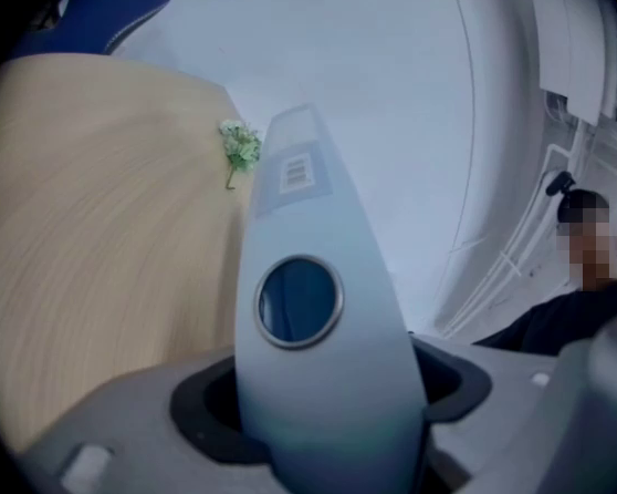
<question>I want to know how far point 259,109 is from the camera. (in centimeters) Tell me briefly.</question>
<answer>The estimated depth of point 259,109 from the camera is 64.8 centimeters.</answer>
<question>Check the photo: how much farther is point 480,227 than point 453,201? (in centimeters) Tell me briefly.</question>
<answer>Relative to point 453,201, point 480,227 is further back by 23.4 centimeters.</answer>
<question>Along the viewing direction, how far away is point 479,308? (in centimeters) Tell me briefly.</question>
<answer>In camera coordinates, point 479,308 has a depth of 192.6 centimeters.</answer>
